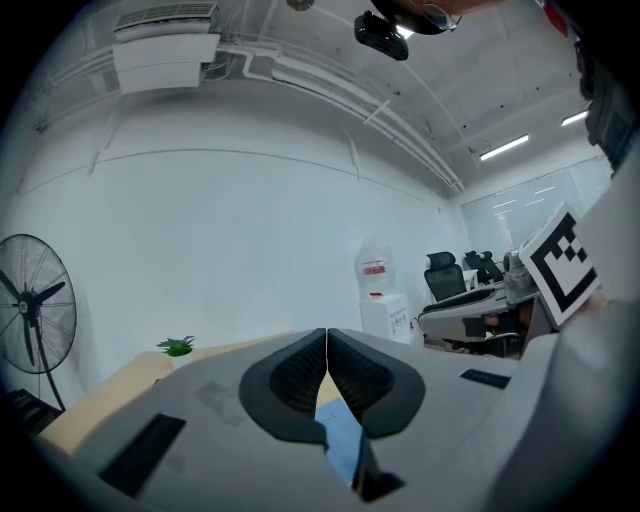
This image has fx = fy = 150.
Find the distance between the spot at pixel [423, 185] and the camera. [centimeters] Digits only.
249.1
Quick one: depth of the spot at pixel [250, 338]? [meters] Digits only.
0.797
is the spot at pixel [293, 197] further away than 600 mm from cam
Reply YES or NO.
YES
